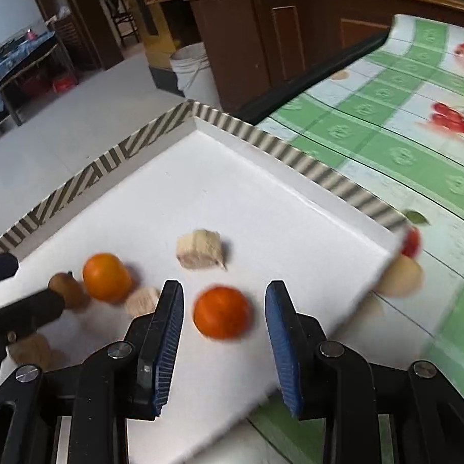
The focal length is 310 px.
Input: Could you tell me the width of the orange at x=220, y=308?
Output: 3.2 centimeters
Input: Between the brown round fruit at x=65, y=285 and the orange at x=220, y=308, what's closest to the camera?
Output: the orange
